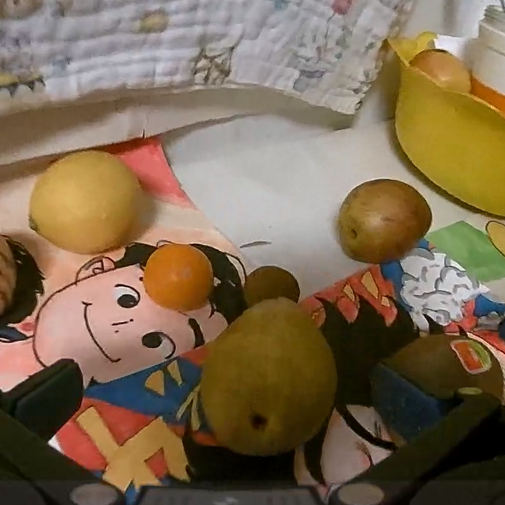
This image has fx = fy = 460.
1. How about the pear located at 269,371, does it exceed 10 cm across? (yes/no)
No.
2. What depth would a depth sensor at the camera report for the pear located at 269,371? (Unit: centimetres)
15 cm.
